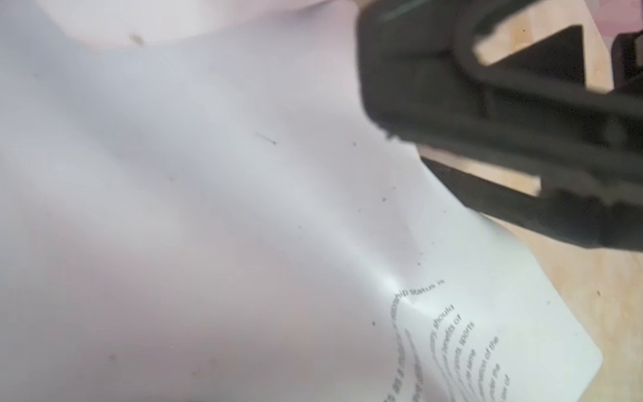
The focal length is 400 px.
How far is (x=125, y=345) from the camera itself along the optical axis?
9.6cm

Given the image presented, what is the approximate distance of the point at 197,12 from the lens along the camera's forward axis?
0.361 feet

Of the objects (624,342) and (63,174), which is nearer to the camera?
(63,174)

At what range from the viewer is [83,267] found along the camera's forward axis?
9.3cm

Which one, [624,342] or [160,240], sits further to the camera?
[624,342]

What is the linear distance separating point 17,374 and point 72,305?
0.048 feet

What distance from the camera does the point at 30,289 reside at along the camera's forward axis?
0.088m

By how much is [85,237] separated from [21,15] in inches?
1.79

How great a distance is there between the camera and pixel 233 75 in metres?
0.113

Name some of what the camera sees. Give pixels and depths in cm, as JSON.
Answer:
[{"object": "printed file", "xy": [357, 279], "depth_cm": 13.0}]

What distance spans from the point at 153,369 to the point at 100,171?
44mm

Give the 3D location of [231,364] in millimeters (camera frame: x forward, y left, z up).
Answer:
(107, 23, -40)

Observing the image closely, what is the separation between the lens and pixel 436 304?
0.485ft

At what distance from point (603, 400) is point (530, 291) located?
8.4 cm

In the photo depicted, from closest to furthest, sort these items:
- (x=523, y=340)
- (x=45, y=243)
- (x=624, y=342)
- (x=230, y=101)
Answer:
(x=45, y=243), (x=230, y=101), (x=523, y=340), (x=624, y=342)

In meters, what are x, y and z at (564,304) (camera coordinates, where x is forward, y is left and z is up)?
(0.200, -0.128, -0.051)

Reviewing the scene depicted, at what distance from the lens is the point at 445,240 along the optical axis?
0.508 feet

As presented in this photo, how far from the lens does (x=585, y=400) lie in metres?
0.195
